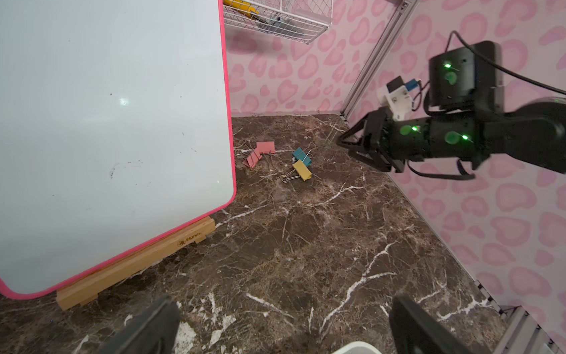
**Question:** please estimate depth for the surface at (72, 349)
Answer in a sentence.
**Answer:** The camera is separated from the surface at (72, 349) by 26.6 centimeters.

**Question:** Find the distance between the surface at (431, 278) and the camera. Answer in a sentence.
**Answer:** The estimated depth of the surface at (431, 278) from the camera is 50.6 centimeters.

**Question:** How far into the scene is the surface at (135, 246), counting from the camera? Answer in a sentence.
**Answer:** From the viewpoint of this photo, the surface at (135, 246) is 30.1 centimeters away.

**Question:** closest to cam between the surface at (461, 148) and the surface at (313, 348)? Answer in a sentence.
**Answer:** Comparing the surface at (461, 148) with the surface at (313, 348), the nearer to the camera is the surface at (461, 148).

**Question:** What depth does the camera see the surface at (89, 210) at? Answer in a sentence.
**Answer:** The range from the camera to the surface at (89, 210) is 25.2 centimeters.

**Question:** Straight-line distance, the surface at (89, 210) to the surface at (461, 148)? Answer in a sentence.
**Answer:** A string stretched from the surface at (89, 210) to the surface at (461, 148) would measure 43.9 centimeters.

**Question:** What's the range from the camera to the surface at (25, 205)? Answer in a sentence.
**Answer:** In camera coordinates, the surface at (25, 205) has a depth of 21.4 centimeters.

